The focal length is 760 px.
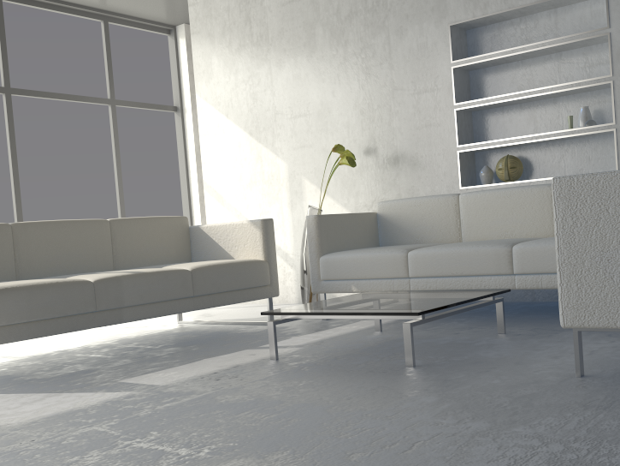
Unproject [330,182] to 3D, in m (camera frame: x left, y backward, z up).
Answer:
(-0.14, -5.19, 0.34)

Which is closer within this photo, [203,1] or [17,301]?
[17,301]

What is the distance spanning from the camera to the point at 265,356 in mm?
3096

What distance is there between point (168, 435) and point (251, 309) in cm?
330

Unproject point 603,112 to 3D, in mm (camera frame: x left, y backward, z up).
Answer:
(-1646, -4245, 673)

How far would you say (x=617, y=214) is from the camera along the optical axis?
2.06 metres

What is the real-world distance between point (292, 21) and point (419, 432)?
4.06 metres

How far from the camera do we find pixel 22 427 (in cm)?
216

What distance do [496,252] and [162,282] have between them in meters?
1.58

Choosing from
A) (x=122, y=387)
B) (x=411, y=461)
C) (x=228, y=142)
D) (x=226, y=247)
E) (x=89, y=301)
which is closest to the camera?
(x=411, y=461)

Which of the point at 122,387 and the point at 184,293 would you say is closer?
the point at 122,387

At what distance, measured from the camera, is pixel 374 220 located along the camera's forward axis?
15.3 ft

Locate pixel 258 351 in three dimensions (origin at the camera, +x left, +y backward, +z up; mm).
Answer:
(221, -3254, -510)

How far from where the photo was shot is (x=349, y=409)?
2059mm

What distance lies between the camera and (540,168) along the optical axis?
448 cm

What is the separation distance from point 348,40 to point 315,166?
2.83 ft

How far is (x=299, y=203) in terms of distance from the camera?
17.6ft

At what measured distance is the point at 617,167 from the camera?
3998mm

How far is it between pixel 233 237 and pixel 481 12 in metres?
1.95

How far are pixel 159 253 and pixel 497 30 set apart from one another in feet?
7.93

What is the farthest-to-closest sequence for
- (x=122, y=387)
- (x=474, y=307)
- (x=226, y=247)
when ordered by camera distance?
1. (x=226, y=247)
2. (x=474, y=307)
3. (x=122, y=387)

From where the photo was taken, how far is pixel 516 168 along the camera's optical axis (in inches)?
175

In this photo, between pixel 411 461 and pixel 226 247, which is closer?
pixel 411 461
